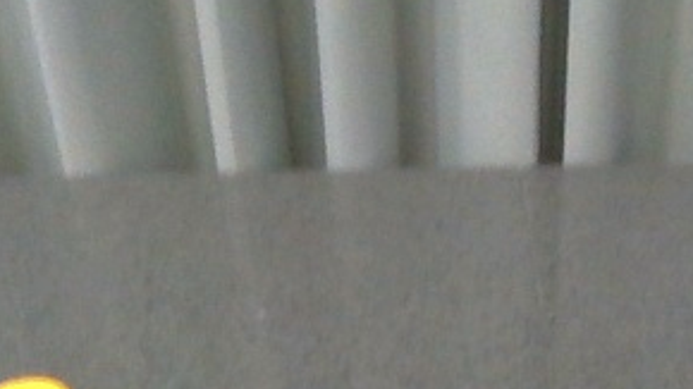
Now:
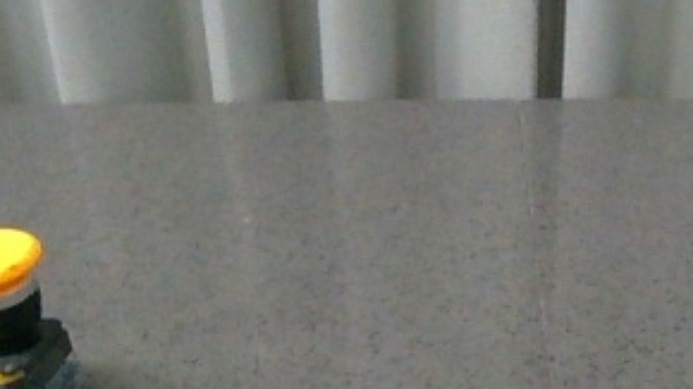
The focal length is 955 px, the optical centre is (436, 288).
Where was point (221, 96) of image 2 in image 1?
[224, 164]
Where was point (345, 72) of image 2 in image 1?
[348, 134]
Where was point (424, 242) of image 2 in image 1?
[436, 339]
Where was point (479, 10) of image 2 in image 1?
[481, 79]
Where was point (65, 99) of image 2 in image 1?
[69, 170]
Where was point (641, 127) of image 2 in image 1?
[644, 199]
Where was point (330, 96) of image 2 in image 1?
[334, 164]
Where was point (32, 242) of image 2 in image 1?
out of view
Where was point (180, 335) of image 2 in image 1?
out of view
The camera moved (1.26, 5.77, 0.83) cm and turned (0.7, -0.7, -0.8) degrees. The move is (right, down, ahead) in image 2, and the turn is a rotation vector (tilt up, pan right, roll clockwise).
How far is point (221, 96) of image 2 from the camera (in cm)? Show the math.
Same point in image 1: (224, 164)
Lens distortion: small
With the camera's turn undone = (224, 164) rotated by (-0.7, 0.7, 0.8) degrees = (238, 173)
Disparity in y = 173 - 96 = 77 px
Pixels from centre = 173 - 288 = -115 px
Depth = (focal length * move down - pixels from centre * move ahead) / disparity = (955 * 5.77 - (-115) * 0.83) / 77 = (5510.35 - (-95.45)) / 77 = 5605.8 / 77 = 72.8 cm
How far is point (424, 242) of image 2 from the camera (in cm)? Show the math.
Same point in image 1: (436, 339)
Lens distortion: small
With the camera's turn undone = (436, 339) rotated by (-0.7, 0.7, 0.8) degrees = (447, 351)
Disparity in y = 351 - 242 = 109 px
Pixels from centre = 351 - 288 = 63 px
Depth = (focal length * move down - pixels from centre * move ahead) / disparity = (955 * 5.77 - 63 * 0.83) / 109 = (5510.35 - 52.29) / 109 = 5458.06 / 109 = 50.1 cm
